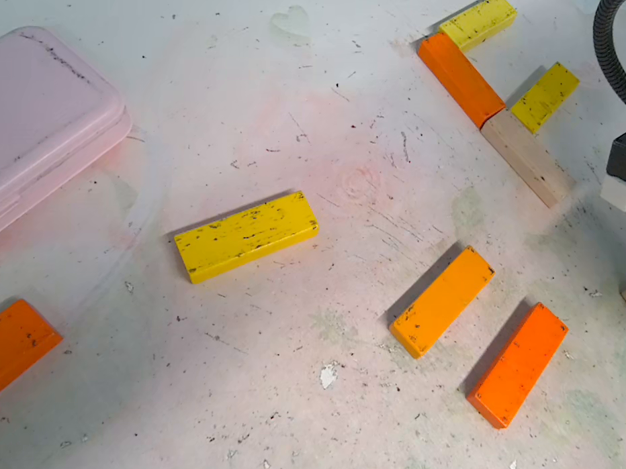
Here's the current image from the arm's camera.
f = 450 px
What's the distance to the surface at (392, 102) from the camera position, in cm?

37.9 centimetres.

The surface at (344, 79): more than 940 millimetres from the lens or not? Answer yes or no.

No.

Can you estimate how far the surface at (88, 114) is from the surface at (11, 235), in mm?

82 millimetres.

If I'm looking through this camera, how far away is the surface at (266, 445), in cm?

27.3 centimetres.

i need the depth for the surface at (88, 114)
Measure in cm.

31.3 centimetres.

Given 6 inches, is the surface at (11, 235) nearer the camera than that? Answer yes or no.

No.

